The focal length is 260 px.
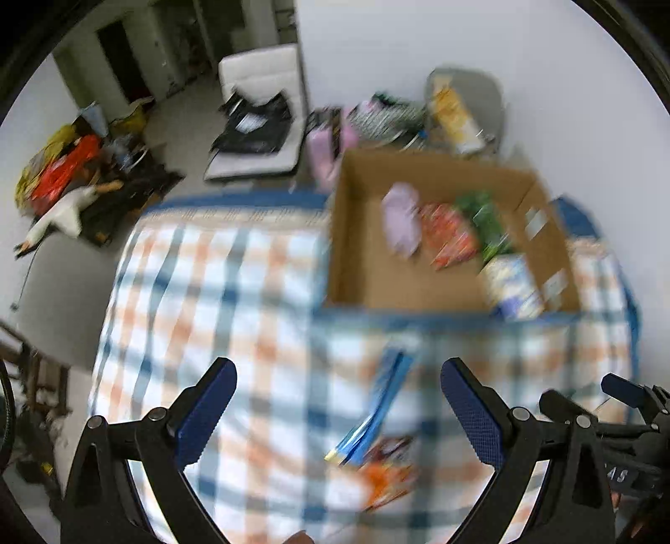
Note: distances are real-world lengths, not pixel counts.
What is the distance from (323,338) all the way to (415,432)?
0.584 feet

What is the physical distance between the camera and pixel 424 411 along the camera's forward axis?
0.968ft

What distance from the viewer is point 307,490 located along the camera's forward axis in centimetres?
25.2

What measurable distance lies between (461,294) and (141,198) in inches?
79.23

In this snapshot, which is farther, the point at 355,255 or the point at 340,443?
the point at 355,255

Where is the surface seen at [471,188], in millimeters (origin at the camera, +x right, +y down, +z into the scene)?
(230, -165, 375)

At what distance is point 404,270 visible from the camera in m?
0.379

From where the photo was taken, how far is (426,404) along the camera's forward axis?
29.9 cm

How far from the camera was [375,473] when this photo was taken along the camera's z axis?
26.3cm

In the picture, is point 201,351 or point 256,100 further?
point 256,100

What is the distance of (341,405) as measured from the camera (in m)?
0.303

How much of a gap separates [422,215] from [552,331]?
0.983ft

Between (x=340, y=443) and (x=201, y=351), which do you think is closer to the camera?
(x=340, y=443)

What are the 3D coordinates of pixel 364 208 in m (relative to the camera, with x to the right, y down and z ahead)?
(0.047, -0.130, 0.426)

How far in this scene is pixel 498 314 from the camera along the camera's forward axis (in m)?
0.301

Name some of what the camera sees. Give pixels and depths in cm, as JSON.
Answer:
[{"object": "blue packet", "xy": [377, 412], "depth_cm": 29.2}, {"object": "blue-white pack", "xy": [513, 288], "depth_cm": 29.6}, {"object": "orange packet", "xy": [387, 473], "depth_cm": 26.2}, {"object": "plaid bedspread", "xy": [217, 293], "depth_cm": 37.5}, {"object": "white chair", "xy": [261, 73], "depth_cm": 85.0}, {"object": "cardboard box", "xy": [360, 268], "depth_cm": 38.2}]

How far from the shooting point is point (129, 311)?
14.32 inches

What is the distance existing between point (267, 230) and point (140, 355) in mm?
315
